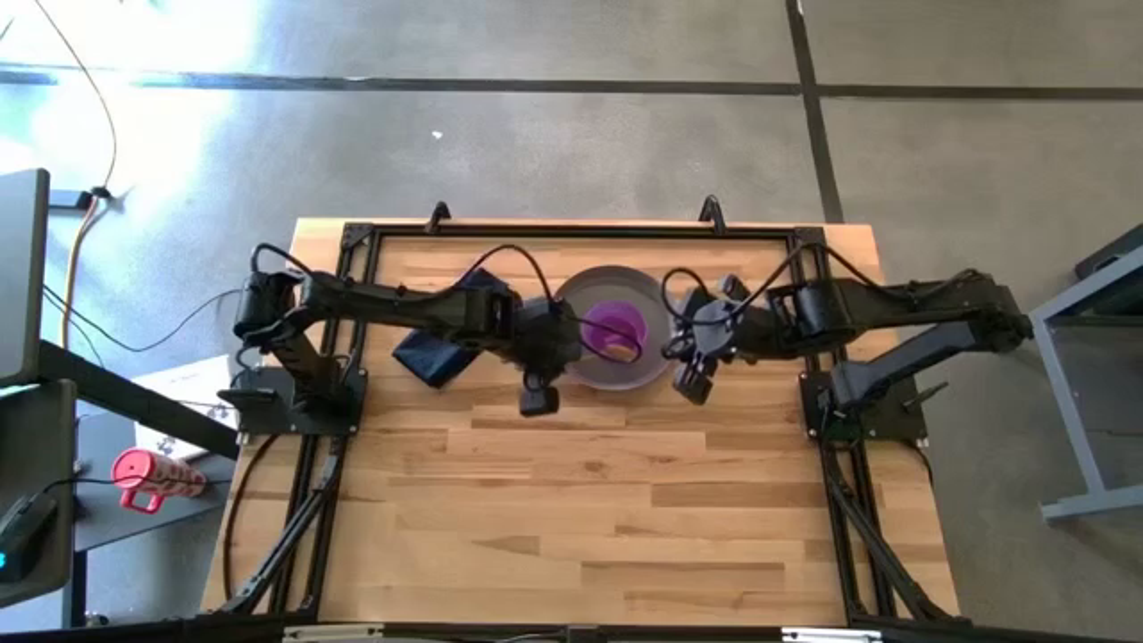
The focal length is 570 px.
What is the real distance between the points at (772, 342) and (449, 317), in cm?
38.7
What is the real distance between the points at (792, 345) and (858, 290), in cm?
9.7
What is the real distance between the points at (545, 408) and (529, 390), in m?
0.04
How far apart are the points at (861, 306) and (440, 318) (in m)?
0.49
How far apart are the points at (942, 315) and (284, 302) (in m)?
0.77
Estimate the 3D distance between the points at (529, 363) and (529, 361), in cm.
0.6
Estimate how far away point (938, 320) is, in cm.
63.9
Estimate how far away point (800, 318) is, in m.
0.63
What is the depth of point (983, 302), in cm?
62.6
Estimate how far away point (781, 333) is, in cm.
62.6
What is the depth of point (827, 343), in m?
0.61
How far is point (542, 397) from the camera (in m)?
0.84
